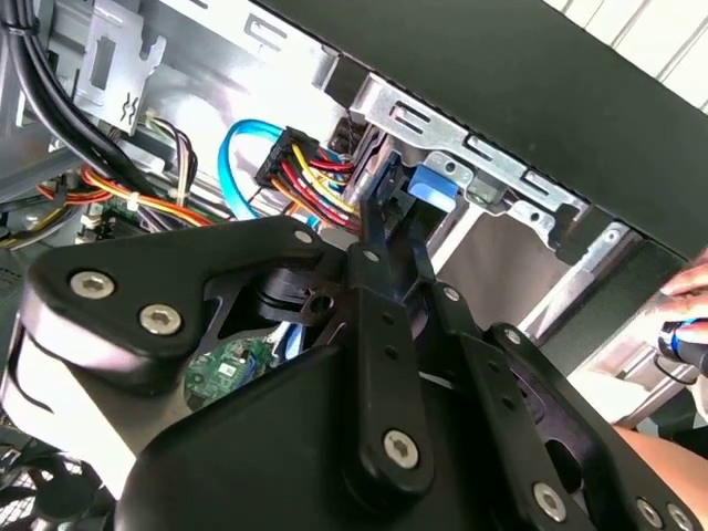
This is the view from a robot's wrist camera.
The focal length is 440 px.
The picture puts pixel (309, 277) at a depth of 114 mm.
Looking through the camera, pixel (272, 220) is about 112 mm away.
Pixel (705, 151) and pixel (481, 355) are 94 mm apart.
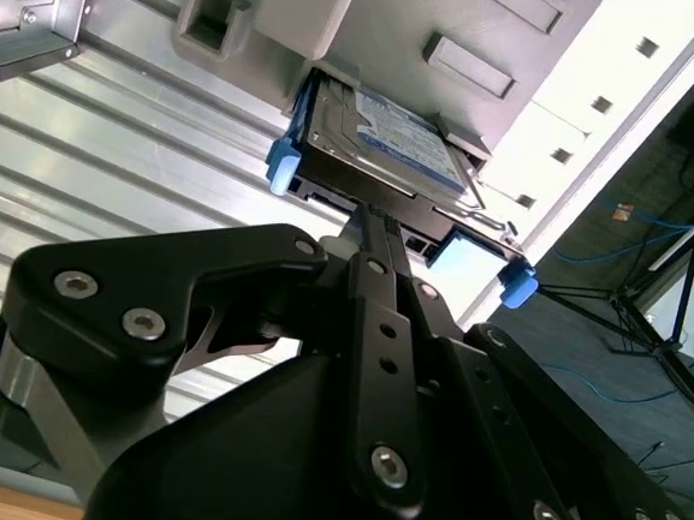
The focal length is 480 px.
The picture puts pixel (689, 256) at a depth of 1176 mm.
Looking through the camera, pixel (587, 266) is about 1347 mm away.
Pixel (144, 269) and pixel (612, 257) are 1469 mm apart.
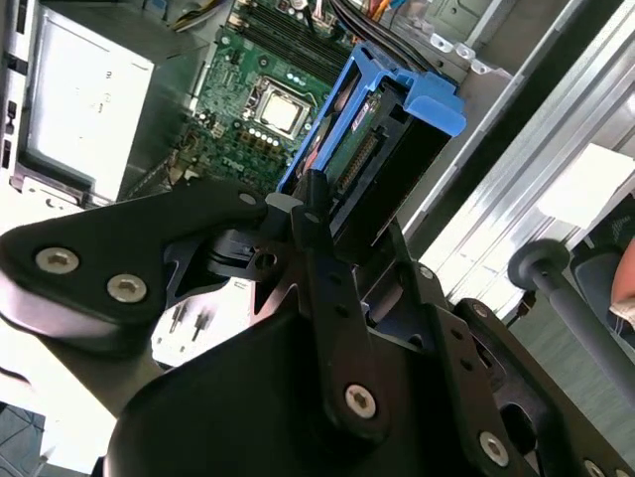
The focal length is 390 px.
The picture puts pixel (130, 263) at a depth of 73 mm.
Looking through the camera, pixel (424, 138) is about 122 mm away.
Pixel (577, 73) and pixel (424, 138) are 417 mm apart.
